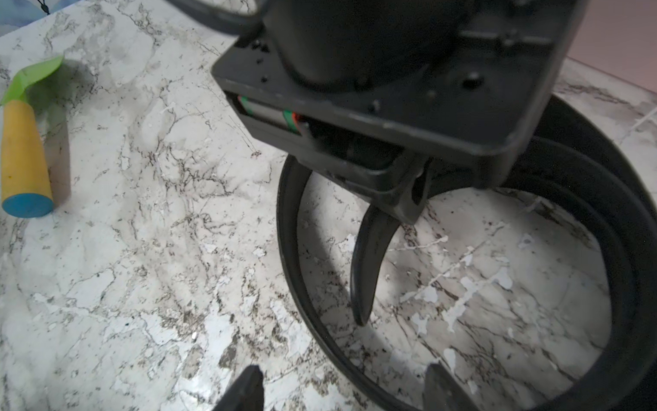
Seen from the camera, point <80, 259> lies at a depth of 19.7cm.
Relative to the camera, point <129, 357> sits at a depth of 16.0cm.
In this image, the depth of point <521, 334> is roughly 13.5cm.
The actual distance between point <230, 390> and point <521, 334> is close to 13.2cm.
